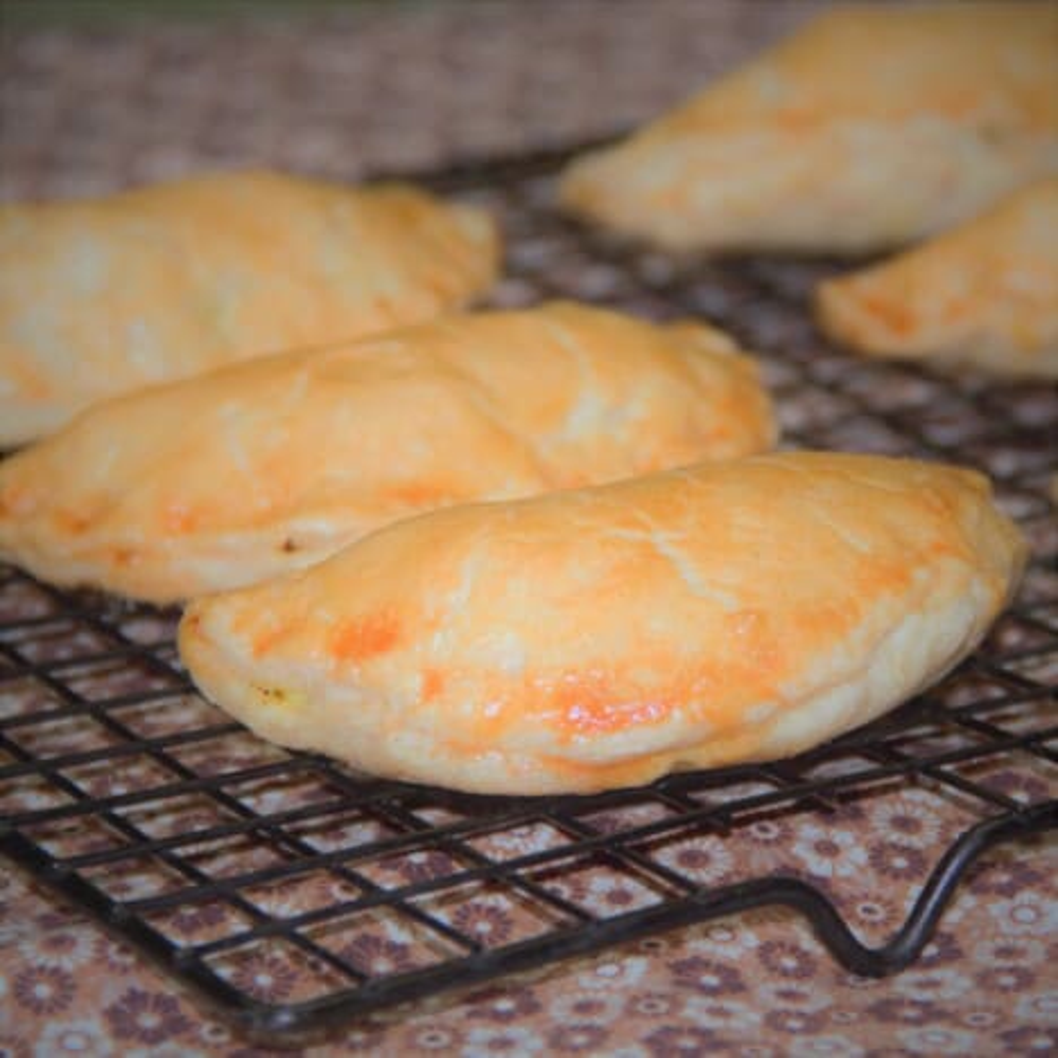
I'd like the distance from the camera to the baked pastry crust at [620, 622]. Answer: roughly 48.3 cm
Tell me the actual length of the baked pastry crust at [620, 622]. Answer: roughly 13.0 cm
